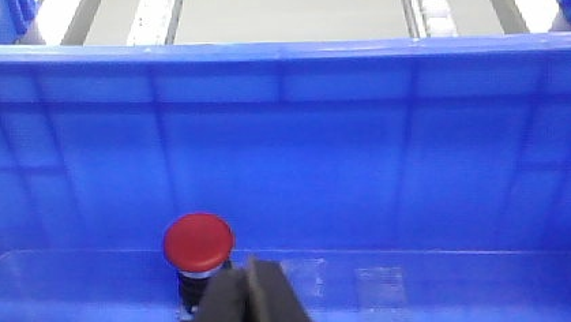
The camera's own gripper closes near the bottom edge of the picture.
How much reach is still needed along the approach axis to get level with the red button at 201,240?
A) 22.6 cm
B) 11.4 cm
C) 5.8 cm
A
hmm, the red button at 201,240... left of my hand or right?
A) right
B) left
B
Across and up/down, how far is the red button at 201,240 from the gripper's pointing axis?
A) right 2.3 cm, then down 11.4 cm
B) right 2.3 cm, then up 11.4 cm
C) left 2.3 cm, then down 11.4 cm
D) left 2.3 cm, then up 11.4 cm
C
